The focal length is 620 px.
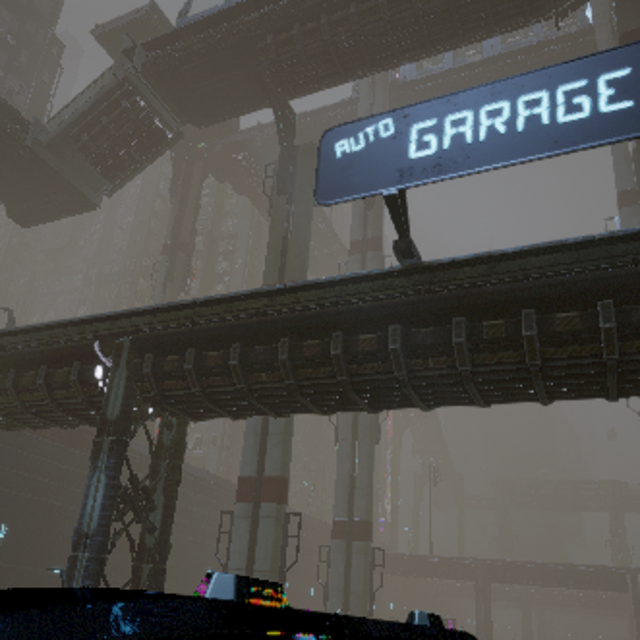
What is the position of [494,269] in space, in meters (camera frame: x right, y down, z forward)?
(3.49, -0.99, 13.11)

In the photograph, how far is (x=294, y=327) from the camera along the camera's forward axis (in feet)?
47.9

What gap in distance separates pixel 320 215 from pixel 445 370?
5062 cm

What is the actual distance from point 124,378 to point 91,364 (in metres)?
1.39

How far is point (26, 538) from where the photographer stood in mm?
27805

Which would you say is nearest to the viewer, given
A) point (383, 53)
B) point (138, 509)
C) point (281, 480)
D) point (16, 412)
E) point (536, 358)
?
point (536, 358)

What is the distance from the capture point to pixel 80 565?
14.7 metres

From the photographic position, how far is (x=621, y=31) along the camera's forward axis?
27.1 m

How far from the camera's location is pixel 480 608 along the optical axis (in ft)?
198

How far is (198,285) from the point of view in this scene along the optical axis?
70.8m

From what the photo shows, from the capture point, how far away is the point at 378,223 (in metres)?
41.4

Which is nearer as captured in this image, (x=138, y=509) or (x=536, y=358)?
(x=536, y=358)

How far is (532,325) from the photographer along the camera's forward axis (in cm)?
1242

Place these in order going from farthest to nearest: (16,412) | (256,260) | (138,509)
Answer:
1. (256,260)
2. (16,412)
3. (138,509)

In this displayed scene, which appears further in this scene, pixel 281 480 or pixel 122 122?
pixel 122 122

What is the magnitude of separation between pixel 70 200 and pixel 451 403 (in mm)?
27701

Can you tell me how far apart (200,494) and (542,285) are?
1347 inches

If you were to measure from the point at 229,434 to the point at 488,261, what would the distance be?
5419cm

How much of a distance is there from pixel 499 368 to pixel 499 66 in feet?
125

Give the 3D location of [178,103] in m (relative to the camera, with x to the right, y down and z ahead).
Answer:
(-7.53, -11.30, 32.60)

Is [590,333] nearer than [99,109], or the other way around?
[590,333]

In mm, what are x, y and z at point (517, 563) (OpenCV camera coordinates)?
(18768, 23641, 60444)

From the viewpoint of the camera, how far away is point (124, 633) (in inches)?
53.6
